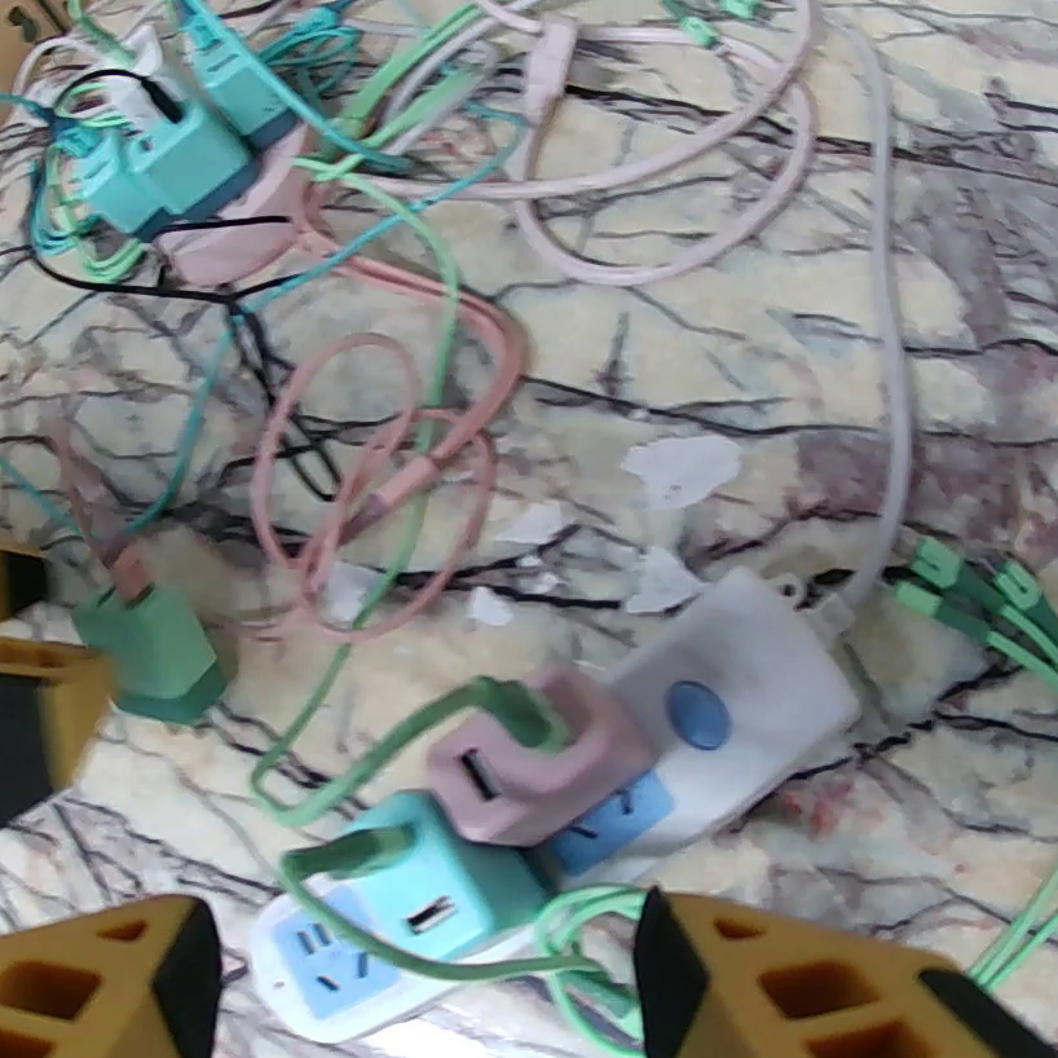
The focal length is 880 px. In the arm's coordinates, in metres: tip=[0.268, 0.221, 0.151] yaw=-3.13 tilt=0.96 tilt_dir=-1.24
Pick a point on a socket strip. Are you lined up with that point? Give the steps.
Socket strip: pixel (752, 679)
Where the gripper would land, going straight down: (658, 826)
Error right in the picture ≈ 0.025 m
Error up in the picture ≈ 0.035 m
Picture right, in the arm's axes = (cos(yaw), sin(yaw)) = (cos(-3.13), sin(-3.13)) = (-1.000, -0.012)
Picture up, in the arm's axes = (-sin(yaw), cos(yaw)) = (0.012, -1.000)
Move = error right × picture right + error up × picture up = 0.025 × (-1.000, -0.012) + 0.035 × (0.012, -1.000) = (-0.025, -0.035) m
New position = tip + move = (0.268, 0.221) + (-0.025, -0.035) = (0.243, 0.186) m
Length of the move = √((-0.025)² + (-0.035)²) = 0.043 m
Lined up (within 0.02 m)? 0.043 ≥ 0.02, so no
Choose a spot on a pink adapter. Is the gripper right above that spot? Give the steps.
Pink adapter: pixel (541, 765)
Where the gripper would land, going straight down: (658, 826)
Error right in the picture ≈ -0.016 m
Error up in the picture ≈ 0.016 m
Picture right, in the arm's axes = (cos(yaw), sin(yaw)) = (cos(-3.13), sin(-3.13)) = (-1.000, -0.012)
Picture up, in the arm's axes = (-sin(yaw), cos(yaw)) = (0.012, -1.000)
Move = error right × picture right + error up × picture up = -0.016 × (-1.000, -0.012) + 0.016 × (0.012, -1.000) = (0.016, -0.016) m
New position = tip + move = (0.268, 0.221) + (0.016, -0.016) = (0.284, 0.205) m
Length of the move = √(0.016² + (-0.016)²) = 0.023 m
Lined up (within 0.02 m)? 0.023 ≥ 0.02, so no
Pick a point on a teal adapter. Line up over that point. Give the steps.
Teal adapter: pixel (426, 873)
Where the gripper would land, going straight down: (658, 826)
Error right in the picture ≈ -0.043 m
Error up in the picture ≈ -0.008 m
Picture right, in the arm's axes = (cos(yaw), sin(yaw)) = (cos(-3.13), sin(-3.13)) = (-1.000, -0.012)
Picture up, in the arm's axes = (-sin(yaw), cos(yaw)) = (0.012, -1.000)
Move = error right × picture right + error up × picture up = -0.043 × (-1.000, -0.012) + (-0.008) × (0.012, -1.000) = (0.043, 0.009) m
New position = tip + move = (0.268, 0.221) + (0.043, 0.009) = (0.311, 0.230) m
Length of the move = √(0.043² + 0.009²) = 0.044 m
Lined up to begin with (within 0.02 m)? 0.044 ≥ 0.02, so no
